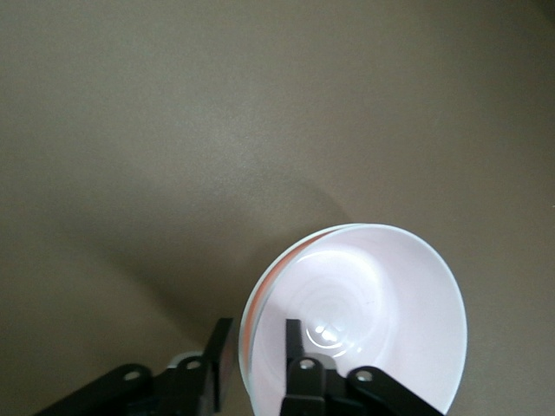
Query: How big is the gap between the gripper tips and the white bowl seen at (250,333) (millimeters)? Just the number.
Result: 7
